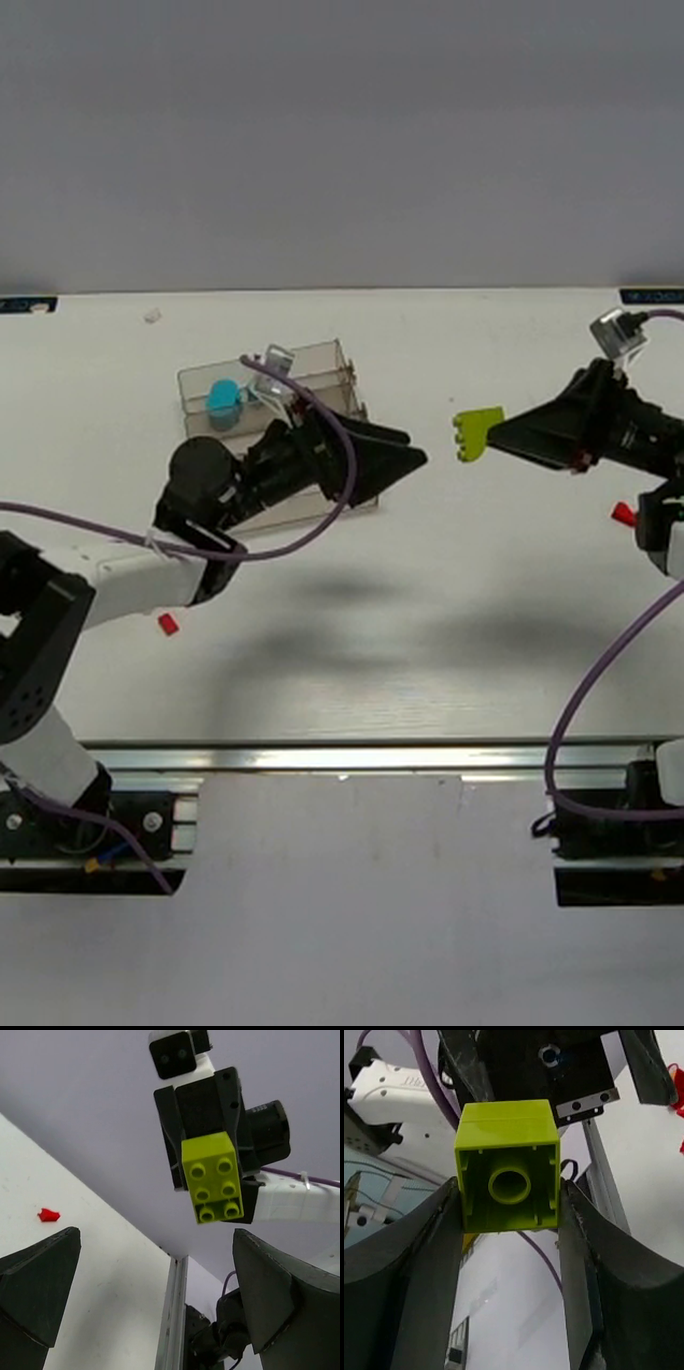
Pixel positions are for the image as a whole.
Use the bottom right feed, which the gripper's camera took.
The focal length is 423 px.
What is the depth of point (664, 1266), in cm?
7.5
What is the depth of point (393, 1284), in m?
0.066
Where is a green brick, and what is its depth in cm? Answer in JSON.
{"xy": [508, 1167], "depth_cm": 13.0}
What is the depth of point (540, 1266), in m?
0.794
